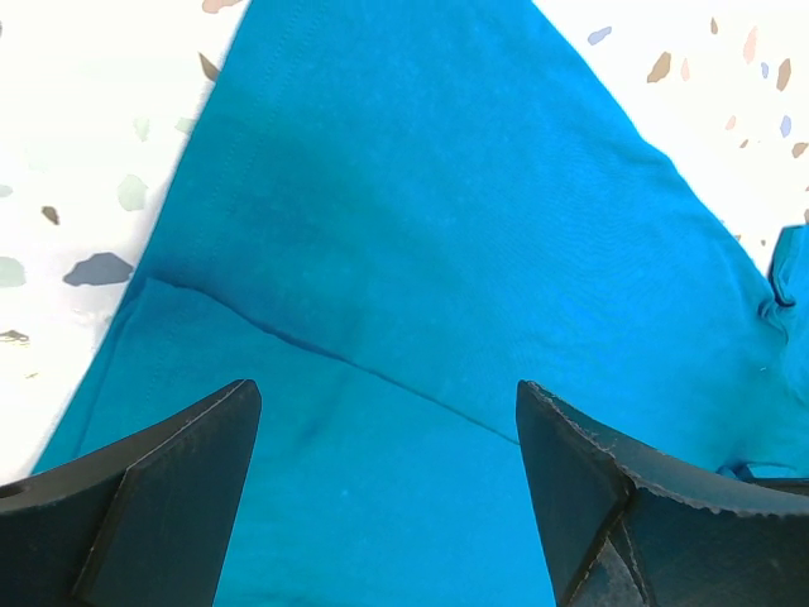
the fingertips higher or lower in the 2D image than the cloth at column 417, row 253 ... lower
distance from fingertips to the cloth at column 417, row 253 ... 85 millimeters
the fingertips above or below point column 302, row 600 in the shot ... above
